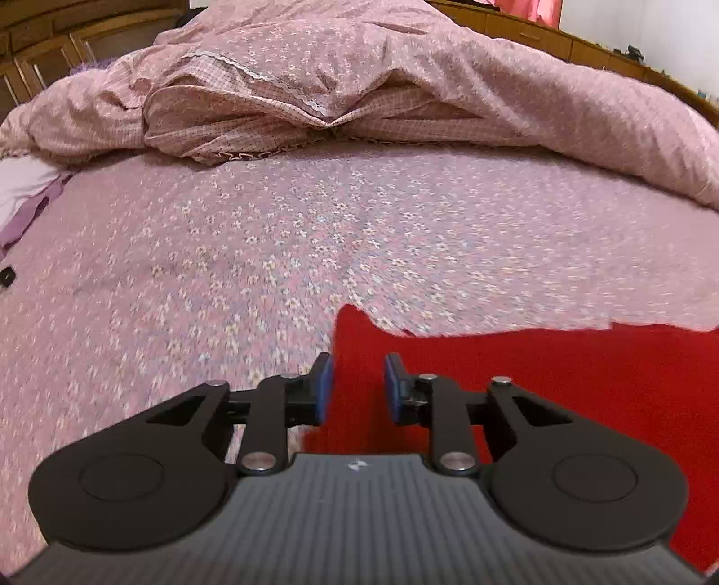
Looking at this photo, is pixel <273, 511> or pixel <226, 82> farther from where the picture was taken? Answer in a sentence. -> Between pixel <226, 82> and pixel <273, 511>, the one that lies farther from the camera is pixel <226, 82>.
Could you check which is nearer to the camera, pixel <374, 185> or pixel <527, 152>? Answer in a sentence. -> Between pixel <374, 185> and pixel <527, 152>, the one more in the foreground is pixel <374, 185>.
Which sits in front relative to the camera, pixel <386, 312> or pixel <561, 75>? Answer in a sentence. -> Measured from the camera, the closer of pixel <386, 312> and pixel <561, 75> is pixel <386, 312>.
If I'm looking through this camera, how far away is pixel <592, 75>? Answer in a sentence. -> The range from the camera to pixel <592, 75> is 0.398 m.
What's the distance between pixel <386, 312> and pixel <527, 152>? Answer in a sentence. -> Taking depth into account, pixel <386, 312> and pixel <527, 152> are 0.405 m apart.
